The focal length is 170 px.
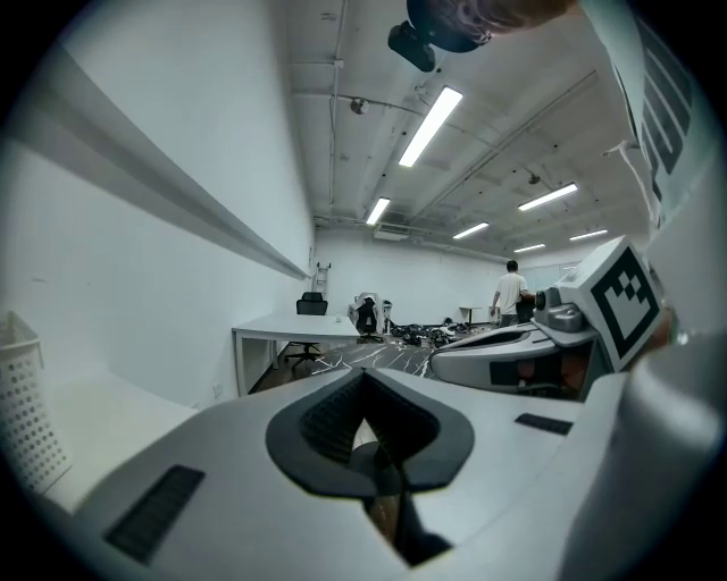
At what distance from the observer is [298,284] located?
3.631 meters

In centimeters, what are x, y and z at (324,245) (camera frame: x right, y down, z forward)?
(-111.9, -120.0, 495.9)

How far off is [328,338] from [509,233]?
23.822 ft

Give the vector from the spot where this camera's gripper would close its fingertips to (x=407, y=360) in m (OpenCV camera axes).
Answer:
(0.246, 0.365, 0.778)

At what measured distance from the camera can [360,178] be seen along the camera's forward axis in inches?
119.26

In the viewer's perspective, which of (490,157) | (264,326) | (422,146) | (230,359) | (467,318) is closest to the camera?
(230,359)

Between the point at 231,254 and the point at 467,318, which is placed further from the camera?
the point at 467,318

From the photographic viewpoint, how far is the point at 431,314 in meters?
5.219

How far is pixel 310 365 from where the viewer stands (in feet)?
7.216

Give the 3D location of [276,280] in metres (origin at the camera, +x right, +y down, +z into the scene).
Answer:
(-1.146, -0.064, 2.153)

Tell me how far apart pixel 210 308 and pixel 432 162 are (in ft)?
11.990

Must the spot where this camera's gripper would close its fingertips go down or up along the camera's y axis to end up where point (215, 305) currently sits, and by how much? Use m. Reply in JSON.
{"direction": "down", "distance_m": 0.076}

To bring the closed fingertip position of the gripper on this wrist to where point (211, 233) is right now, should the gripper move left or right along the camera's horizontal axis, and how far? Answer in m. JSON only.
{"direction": "left", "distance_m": 0.893}

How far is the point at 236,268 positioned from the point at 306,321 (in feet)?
2.715

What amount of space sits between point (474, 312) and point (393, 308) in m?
2.999

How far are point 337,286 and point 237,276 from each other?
3750 millimetres

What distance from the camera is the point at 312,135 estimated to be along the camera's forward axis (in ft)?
5.922

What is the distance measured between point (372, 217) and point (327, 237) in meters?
1.798

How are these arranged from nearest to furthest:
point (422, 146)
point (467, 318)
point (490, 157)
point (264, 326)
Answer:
1. point (264, 326)
2. point (422, 146)
3. point (490, 157)
4. point (467, 318)

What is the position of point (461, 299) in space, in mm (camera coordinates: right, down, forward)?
(3496, 471, 5441)

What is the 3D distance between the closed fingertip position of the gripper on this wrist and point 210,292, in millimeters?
1171

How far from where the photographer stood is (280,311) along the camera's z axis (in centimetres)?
234.7

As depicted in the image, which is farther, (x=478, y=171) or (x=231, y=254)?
(x=478, y=171)

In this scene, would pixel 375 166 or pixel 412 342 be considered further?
pixel 412 342

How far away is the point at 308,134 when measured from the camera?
177.6 cm

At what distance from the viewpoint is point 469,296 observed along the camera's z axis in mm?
5503

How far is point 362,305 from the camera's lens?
10.535 ft
